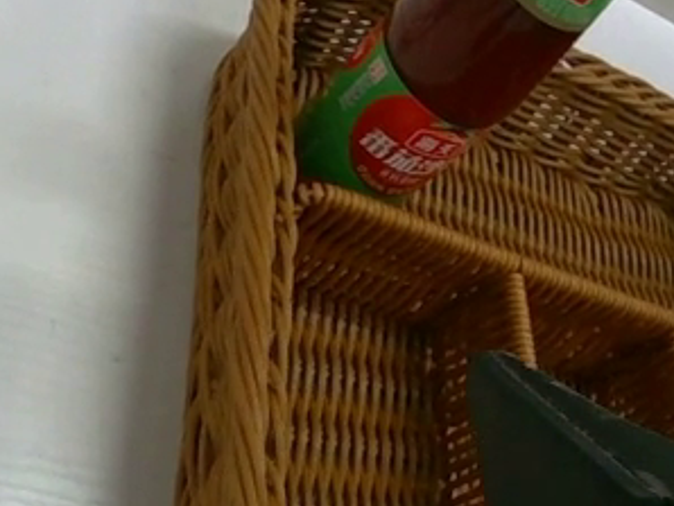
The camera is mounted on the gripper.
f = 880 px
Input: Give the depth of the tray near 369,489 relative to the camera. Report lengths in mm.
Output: 304 mm
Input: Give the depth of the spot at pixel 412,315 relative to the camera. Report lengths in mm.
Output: 343 mm
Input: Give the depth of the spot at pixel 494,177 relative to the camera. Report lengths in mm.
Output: 425 mm
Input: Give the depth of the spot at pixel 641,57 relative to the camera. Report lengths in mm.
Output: 585 mm
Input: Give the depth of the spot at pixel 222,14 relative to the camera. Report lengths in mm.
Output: 391 mm
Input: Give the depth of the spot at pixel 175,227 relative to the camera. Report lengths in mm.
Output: 322 mm
